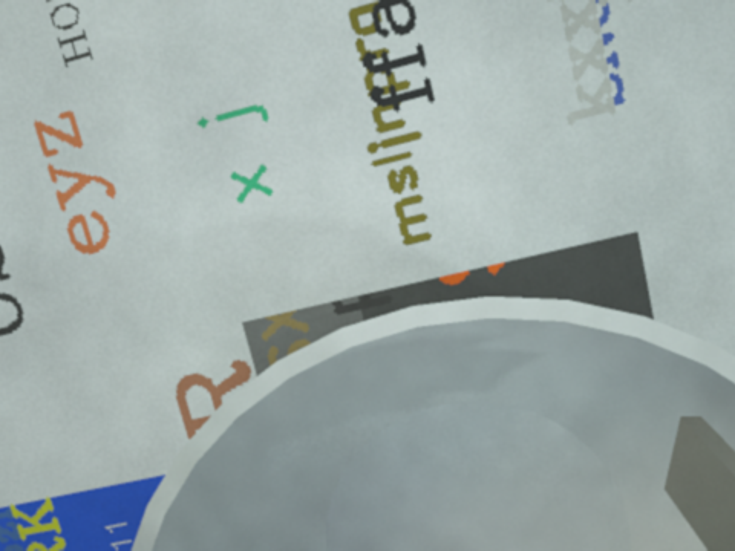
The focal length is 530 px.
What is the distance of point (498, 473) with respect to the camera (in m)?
0.111

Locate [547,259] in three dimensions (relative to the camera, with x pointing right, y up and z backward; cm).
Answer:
(3.7, 0.3, -10.8)

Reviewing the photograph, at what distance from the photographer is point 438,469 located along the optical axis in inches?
4.42

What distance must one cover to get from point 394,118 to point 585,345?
0.056 m

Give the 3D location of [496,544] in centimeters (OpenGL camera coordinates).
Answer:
(2.8, -5.8, -11.4)

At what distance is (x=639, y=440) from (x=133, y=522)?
0.113m

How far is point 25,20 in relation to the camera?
110 mm

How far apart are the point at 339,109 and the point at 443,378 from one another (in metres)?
0.058

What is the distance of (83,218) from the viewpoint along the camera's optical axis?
115 mm

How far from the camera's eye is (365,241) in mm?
111

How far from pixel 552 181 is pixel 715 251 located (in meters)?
0.035

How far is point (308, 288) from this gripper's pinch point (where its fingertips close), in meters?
0.040

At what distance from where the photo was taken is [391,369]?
0.100 metres

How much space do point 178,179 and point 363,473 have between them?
0.074m

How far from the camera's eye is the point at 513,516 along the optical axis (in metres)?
0.112

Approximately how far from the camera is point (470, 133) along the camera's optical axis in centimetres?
10.6

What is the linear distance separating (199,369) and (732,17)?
12.8 centimetres

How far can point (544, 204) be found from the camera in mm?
107

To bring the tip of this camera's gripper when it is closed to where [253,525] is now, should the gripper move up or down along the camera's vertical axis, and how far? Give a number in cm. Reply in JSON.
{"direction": "down", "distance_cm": 2.4}

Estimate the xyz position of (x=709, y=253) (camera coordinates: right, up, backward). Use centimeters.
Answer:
(6.8, 0.4, -10.5)
